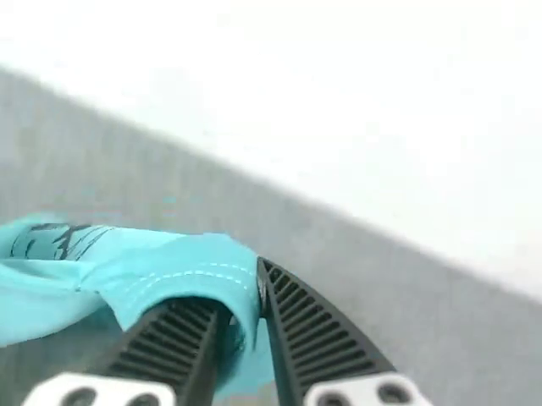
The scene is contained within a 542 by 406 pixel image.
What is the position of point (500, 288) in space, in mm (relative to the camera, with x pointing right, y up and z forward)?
(316, -121, 548)

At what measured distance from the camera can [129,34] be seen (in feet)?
1.337

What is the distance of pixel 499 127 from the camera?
1.284 feet

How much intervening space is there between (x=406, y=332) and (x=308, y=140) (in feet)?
0.837

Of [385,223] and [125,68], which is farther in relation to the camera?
[385,223]

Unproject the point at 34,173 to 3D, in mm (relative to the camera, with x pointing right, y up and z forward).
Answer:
(-263, 32, 411)

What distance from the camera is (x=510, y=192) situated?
444 mm

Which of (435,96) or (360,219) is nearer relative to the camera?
(435,96)

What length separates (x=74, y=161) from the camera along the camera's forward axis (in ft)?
1.431

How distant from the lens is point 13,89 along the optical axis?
464mm

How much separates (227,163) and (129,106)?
0.137 m

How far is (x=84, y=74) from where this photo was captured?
0.454m

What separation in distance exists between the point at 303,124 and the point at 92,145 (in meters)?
0.252

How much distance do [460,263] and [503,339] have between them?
10.8 centimetres

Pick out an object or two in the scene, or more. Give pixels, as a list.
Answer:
- teal shirt [128, 263]

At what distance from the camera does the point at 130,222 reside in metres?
0.415

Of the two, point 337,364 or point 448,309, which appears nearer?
point 337,364

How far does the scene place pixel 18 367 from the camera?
1.006 ft
